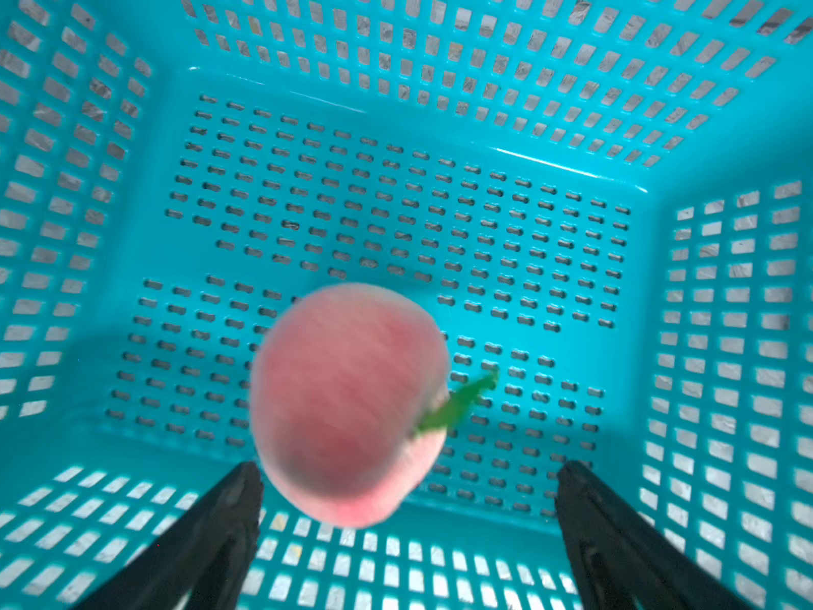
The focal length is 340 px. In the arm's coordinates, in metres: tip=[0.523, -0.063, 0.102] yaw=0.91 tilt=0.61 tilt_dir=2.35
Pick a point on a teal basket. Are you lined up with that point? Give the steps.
Teal basket: at (621, 179)
Spot straight below the gripper: (398, 415)
Error right in the picture ≈ 0.126 m
Error up in the picture ≈ 0.120 m
Picture right, in the arm's axes = (cos(yaw), sin(yaw)) = (cos(0.91), sin(0.91)) = (0.614, 0.790)
Picture up, in the arm's axes = (-sin(yaw), cos(yaw)) = (-0.790, 0.614)
Move = error right × picture right + error up × picture up = 0.126 × (0.614, 0.790) + 0.120 × (-0.790, 0.614) = (-0.017, 0.173) m
Goal = tip + move = (0.523, -0.063) + (-0.017, 0.173) = (0.506, 0.110) m
Length of the move = √((-0.017)² + 0.173²) = 0.174 m
Lined up (within 0.02 m)? 0.174 ≥ 0.02, so no
